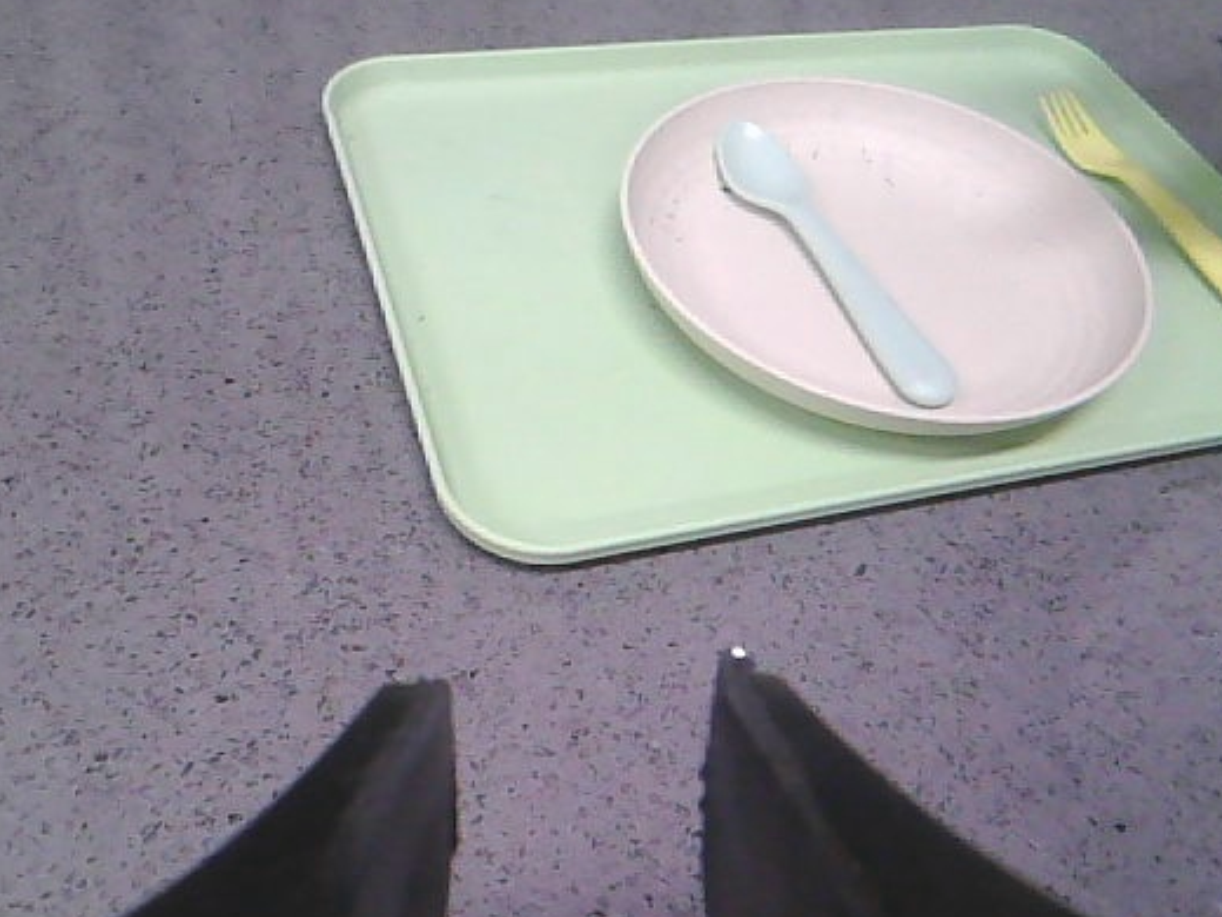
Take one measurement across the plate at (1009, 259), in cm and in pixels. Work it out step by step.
True size: about 19.4 cm
Edge pixels: (624, 182), (1148, 332)
Size in pixels = sqrt((1148 - 624)^2 + (332 - 182)^2) = 545 px
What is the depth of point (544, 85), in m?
0.51
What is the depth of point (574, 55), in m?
0.52
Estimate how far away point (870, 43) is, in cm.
56.2
